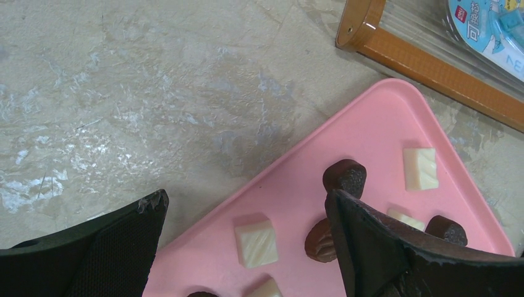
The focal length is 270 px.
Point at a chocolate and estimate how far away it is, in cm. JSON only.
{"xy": [319, 245], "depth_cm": 18.6}
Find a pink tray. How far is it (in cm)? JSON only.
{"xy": [386, 123], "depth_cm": 21.6}
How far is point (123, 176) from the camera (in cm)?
16.8
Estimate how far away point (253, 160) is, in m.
0.190
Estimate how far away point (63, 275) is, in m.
0.072
